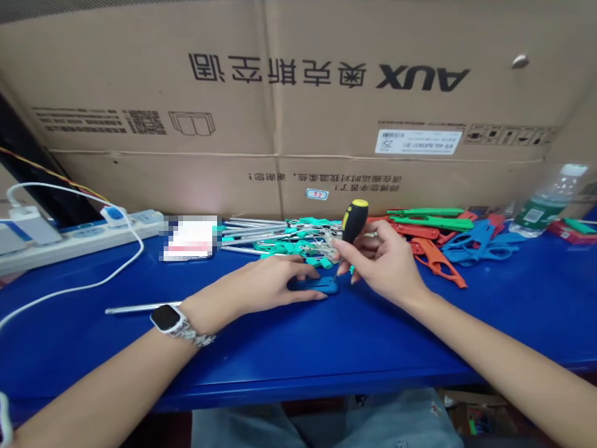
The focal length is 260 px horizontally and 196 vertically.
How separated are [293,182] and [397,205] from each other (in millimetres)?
225

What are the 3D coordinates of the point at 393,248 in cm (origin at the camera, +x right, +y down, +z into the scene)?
(10.5, 3.5, 27.3)

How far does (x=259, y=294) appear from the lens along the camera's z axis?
27.8cm

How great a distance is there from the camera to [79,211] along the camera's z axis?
571 millimetres

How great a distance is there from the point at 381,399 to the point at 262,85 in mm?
671

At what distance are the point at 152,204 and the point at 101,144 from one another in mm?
140

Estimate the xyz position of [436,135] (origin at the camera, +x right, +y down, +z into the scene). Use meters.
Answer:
(0.235, -0.197, 0.434)

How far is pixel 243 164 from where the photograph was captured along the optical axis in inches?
19.18

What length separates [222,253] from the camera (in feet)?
1.45

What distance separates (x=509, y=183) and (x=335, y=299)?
485 millimetres

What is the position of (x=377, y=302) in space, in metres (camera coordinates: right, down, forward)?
(0.106, 0.139, 0.323)

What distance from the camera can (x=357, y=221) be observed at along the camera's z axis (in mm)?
281

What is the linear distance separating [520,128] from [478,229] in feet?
0.76

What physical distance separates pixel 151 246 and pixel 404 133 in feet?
1.59

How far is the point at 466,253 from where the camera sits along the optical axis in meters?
0.40

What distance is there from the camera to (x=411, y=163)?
0.47 m

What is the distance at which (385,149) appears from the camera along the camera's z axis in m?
0.45

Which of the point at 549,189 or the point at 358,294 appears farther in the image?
the point at 549,189

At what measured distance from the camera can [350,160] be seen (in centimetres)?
47.1
